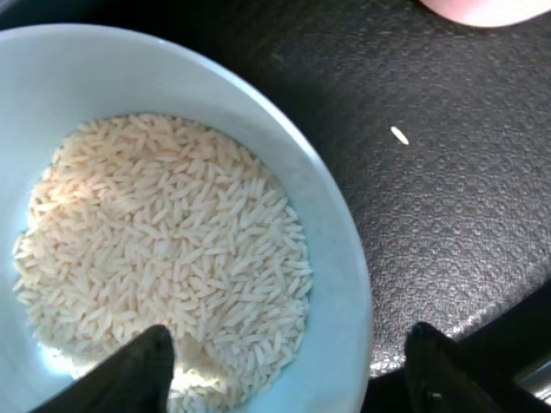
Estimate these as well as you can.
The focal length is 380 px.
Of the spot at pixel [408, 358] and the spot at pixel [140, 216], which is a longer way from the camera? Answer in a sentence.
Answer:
The spot at pixel [140, 216], it's more distant.
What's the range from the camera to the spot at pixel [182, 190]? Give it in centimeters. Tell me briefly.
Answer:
Maybe 11.4 cm.
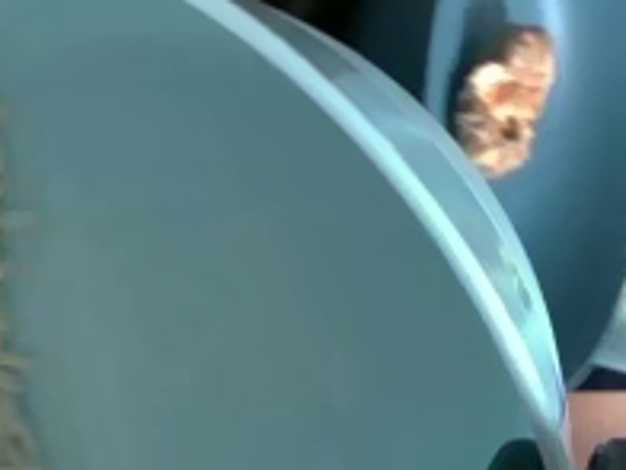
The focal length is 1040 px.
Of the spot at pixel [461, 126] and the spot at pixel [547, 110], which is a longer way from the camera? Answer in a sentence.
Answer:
The spot at pixel [547, 110], it's more distant.
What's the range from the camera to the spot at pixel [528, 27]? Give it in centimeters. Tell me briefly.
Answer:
Maybe 38.1 cm.
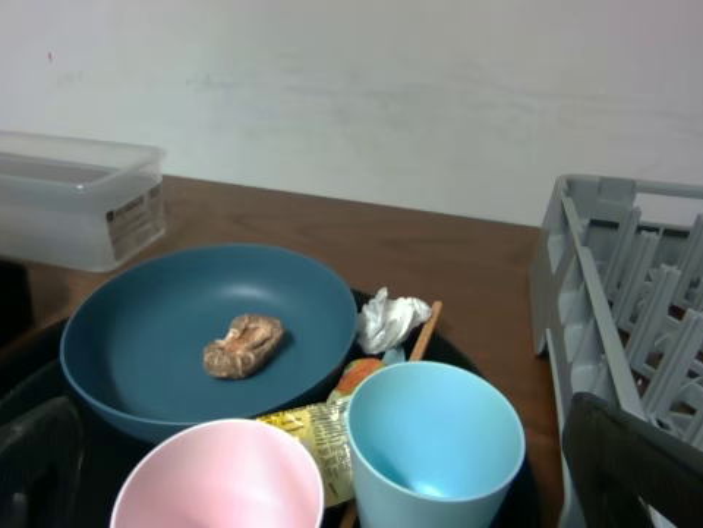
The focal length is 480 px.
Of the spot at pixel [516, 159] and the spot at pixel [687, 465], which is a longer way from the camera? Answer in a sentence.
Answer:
The spot at pixel [516, 159], it's more distant.
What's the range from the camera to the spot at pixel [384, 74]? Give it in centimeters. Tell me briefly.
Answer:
Maybe 56.5 cm.
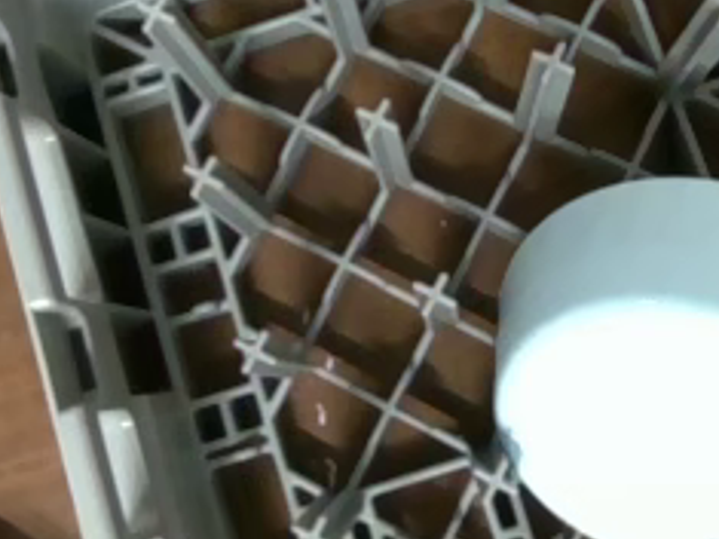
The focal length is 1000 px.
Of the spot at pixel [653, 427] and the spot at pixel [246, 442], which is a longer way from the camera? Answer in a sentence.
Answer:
The spot at pixel [246, 442], it's more distant.
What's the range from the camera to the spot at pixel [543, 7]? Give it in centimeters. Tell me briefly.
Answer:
Maybe 37.2 cm.
